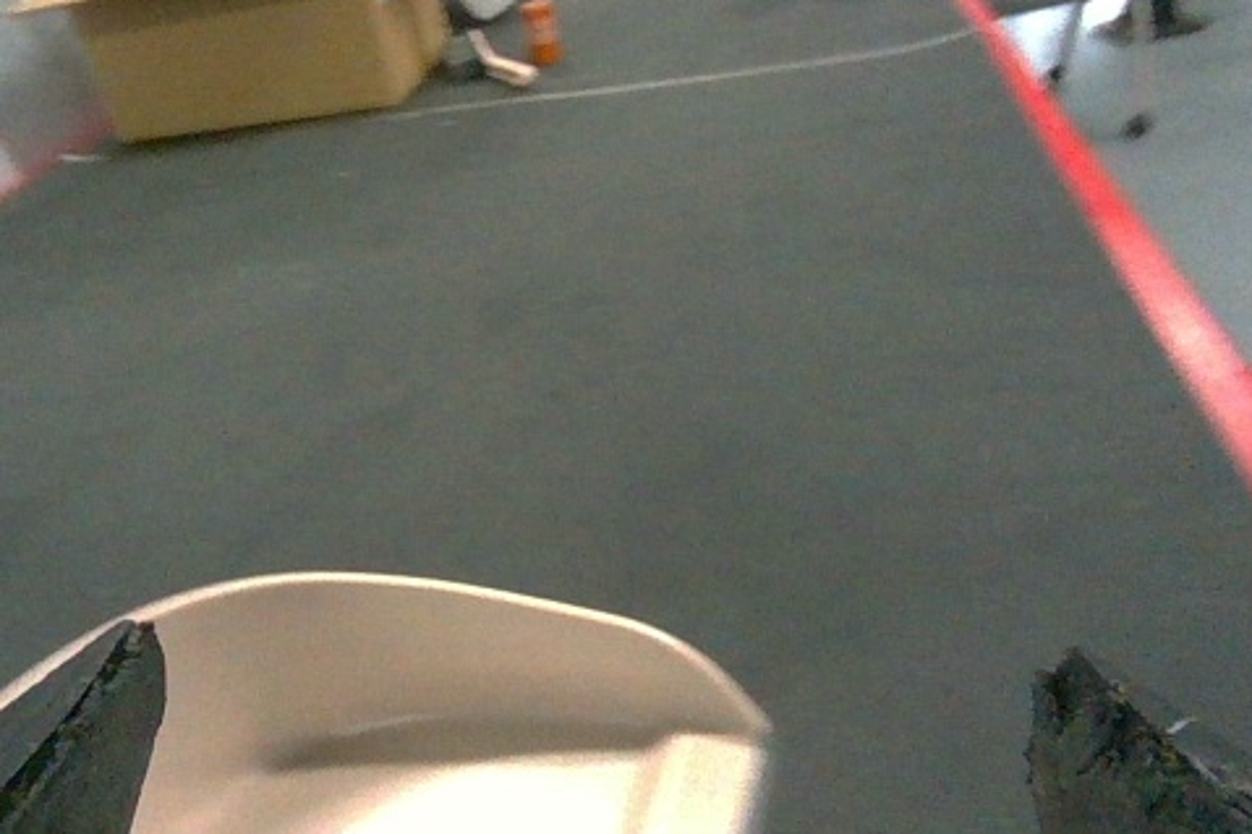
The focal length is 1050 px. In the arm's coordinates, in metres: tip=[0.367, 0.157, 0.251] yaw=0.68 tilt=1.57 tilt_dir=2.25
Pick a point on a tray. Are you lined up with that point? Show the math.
Tray: at (427, 798)
Going straight down, the gripper lands: below the image
Gap right in the image ≈ -0.060 m
Gap up in the image ≈ 0.101 m
Image right, in the arm's axes = (cos(yaw), sin(yaw)) = (cos(0.68), sin(0.68)) = (0.778, 0.629)
Image up, in the arm's axes = (-sin(yaw), cos(yaw)) = (-0.629, 0.778)
Move = gap right × image right + gap up × image up = -0.060 × (0.778, 0.629) + 0.101 × (-0.629, 0.778) = (-0.110, 0.041) m
Goal = tip + move = (0.367, 0.157) + (-0.110, 0.041) = (0.257, 0.198) m
Distance to move = √((-0.110)² + 0.041²) = 0.117 m
Lined up (within 0.02 m)? 0.117 ≥ 0.02, so no
